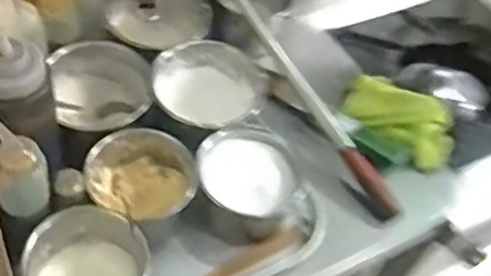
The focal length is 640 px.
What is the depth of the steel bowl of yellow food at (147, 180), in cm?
73.5
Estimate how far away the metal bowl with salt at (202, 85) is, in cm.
80.9
